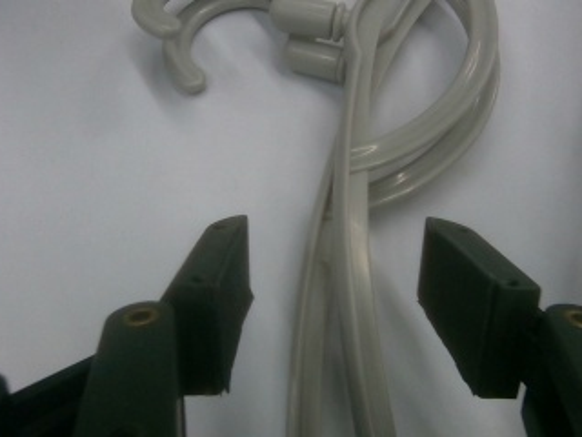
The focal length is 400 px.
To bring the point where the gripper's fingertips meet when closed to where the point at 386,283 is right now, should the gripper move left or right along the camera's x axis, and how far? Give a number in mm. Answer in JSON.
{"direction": "right", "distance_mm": 20}

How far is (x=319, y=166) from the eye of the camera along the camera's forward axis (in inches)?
5.71

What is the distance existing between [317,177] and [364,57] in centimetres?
4.5

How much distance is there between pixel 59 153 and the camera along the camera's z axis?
0.153 meters

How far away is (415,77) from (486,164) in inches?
1.80

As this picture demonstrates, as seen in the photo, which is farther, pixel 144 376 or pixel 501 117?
pixel 501 117

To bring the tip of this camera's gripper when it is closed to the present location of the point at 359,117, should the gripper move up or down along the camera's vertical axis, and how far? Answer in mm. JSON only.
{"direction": "up", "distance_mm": 40}

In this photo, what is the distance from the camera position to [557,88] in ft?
0.502

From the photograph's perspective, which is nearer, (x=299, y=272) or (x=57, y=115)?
(x=299, y=272)

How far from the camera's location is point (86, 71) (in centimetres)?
16.8

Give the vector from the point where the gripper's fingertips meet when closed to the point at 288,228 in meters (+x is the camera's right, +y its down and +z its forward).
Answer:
(-0.012, -0.003, 0.024)

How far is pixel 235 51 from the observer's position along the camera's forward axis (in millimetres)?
168

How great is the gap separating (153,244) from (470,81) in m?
0.123

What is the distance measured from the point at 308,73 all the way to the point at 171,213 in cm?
7.6

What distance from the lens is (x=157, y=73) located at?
16.6cm

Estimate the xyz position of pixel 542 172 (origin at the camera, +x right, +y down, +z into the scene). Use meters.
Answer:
(0.091, -0.017, 0.139)

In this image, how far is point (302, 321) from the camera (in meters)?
0.118

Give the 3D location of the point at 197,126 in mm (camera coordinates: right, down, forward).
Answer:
(-36, -36, 155)

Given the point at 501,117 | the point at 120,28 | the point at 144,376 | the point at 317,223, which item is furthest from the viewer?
the point at 120,28

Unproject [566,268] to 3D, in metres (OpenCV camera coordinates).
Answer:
(0.090, 0.016, 0.126)

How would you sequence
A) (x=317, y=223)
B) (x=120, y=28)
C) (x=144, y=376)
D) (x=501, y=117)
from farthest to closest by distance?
1. (x=120, y=28)
2. (x=501, y=117)
3. (x=317, y=223)
4. (x=144, y=376)

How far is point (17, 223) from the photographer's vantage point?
0.468 ft

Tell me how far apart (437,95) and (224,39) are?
0.093 meters

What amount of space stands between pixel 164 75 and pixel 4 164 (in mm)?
70

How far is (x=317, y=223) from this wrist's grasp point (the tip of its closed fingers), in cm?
1.7

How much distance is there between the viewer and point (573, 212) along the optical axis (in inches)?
5.24
